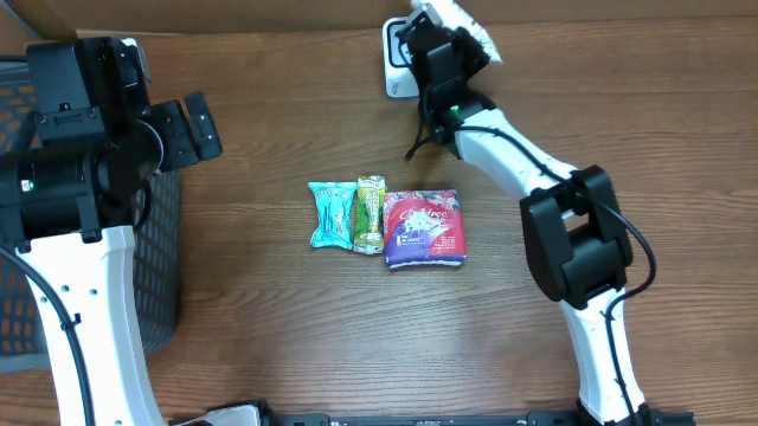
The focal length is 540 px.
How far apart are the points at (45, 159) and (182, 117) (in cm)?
18.1
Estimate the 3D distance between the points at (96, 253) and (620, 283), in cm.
49.7
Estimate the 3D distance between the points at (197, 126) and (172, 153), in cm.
3.9
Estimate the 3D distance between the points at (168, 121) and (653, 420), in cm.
66.3
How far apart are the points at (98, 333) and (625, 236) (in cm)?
48.9
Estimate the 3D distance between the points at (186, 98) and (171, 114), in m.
0.031
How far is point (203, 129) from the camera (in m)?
0.557
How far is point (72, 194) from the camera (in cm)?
36.0
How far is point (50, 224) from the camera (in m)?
0.360
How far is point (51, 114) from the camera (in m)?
0.403
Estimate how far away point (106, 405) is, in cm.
36.8
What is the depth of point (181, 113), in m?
0.531
